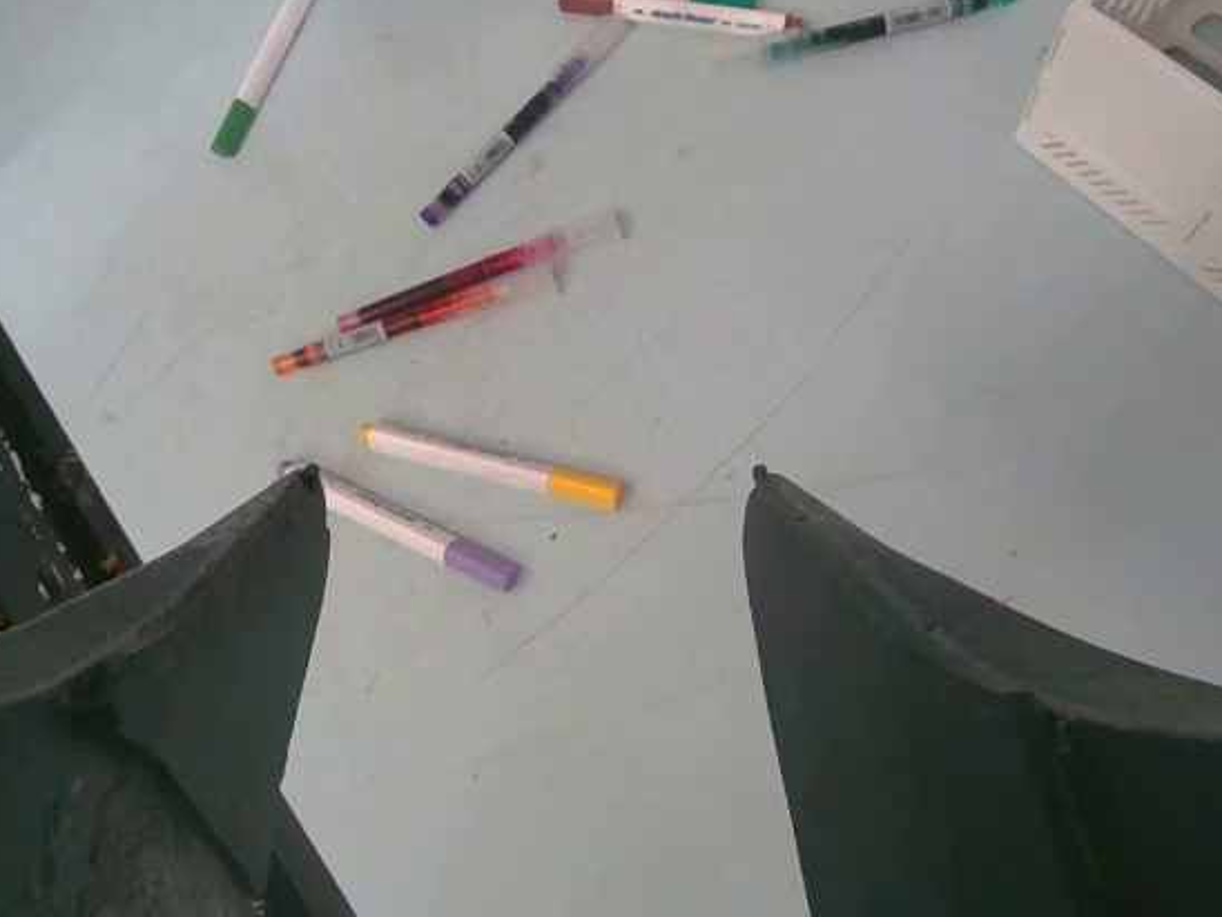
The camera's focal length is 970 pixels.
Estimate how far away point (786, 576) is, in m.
0.12
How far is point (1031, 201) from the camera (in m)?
0.41
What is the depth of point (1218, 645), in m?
0.34
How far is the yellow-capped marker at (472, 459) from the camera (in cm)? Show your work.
Actual span ≈ 12.3 cm
Endpoints: (360, 432), (622, 497)
Span in the image = sqrt((622 - 360)^2 + (497 - 432)^2) = 270 px
Depth = focal length * actual span / span in the image = 970 * 12.3 / 270 = 44.2 cm
